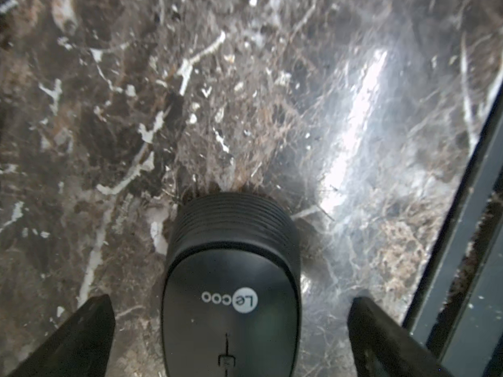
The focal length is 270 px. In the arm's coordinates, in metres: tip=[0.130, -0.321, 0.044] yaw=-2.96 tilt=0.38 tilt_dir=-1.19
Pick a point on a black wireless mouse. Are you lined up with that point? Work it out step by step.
Black wireless mouse: pixel (231, 293)
Going straight down, the gripper lands at: (231, 298)
Offset right in the image ≈ 0.000 m
Offset up in the image ≈ 0.001 m
Image right, in the arm's axes = (cos(yaw), sin(yaw)) = (cos(-2.96), sin(-2.96)) = (-0.984, -0.181)
Image up, in the arm's axes = (-sin(yaw), cos(yaw)) = (0.181, -0.984)
Move = offset right · image right + offset up · image up = 0.000 · (-0.984, -0.181) + 0.001 · (0.181, -0.984) = (0.000, -0.001) m
Target = tip + move = (0.130, -0.321) + (0.000, -0.001) = (0.130, -0.322) m
Length of the move = √(0.000² + (-0.001)²) = 0.001 m
Lined up (within 0.02 m)? 0.001 < 0.02, so yes
